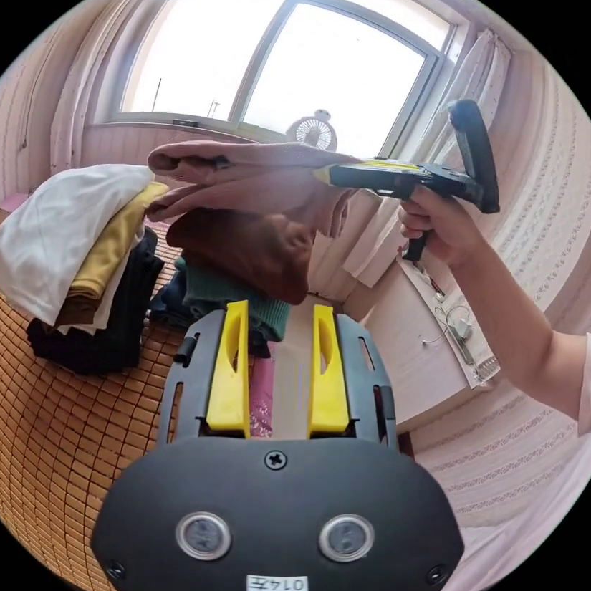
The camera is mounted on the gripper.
I'd like the distance from the camera to the surface at (392,332).
A) 0.593 m
B) 1.188 m
B
If you measured from the camera, would the surface at (392,220) or the surface at (343,299) be closer?
A) the surface at (392,220)
B) the surface at (343,299)
A
Say whether the surface at (345,370) sits closer to the lens than the surface at (130,245) does.
A) No
B) Yes
B
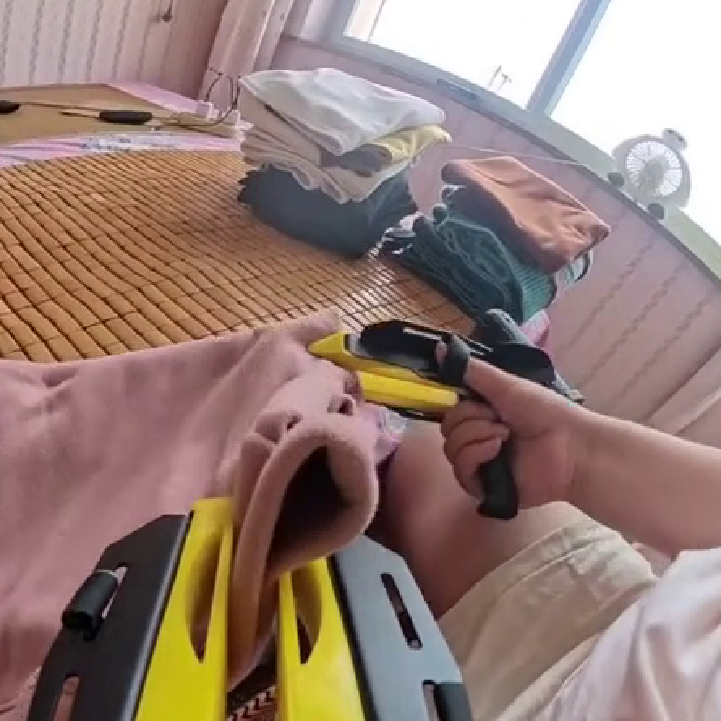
I'd like the distance from the camera to the surface at (635,379).
A) 0.822 m
B) 1.727 m
B
If you measured from the camera, would the surface at (512,608) or the surface at (311,287) be closer?
A) the surface at (311,287)
B) the surface at (512,608)
B
Say whether the surface at (245,240) sits closer to the lens than the surface at (538,527) does.
A) Yes
B) No
B
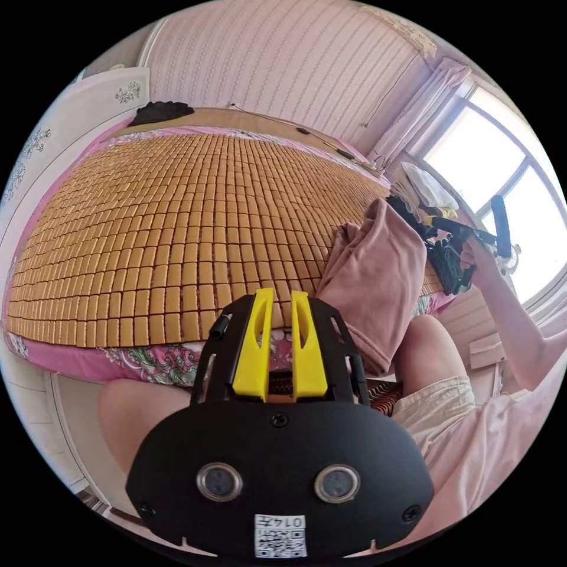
I'd like the distance from the camera to the surface at (295,251).
A) 0.540 m
B) 0.331 m
B
If you measured from the camera, would the surface at (175,252) or the surface at (312,353) be closer?
A) the surface at (312,353)
B) the surface at (175,252)
A
Say whether the surface at (254,247) sits closer to the lens than the surface at (146,330) does.
A) Yes
B) No
B
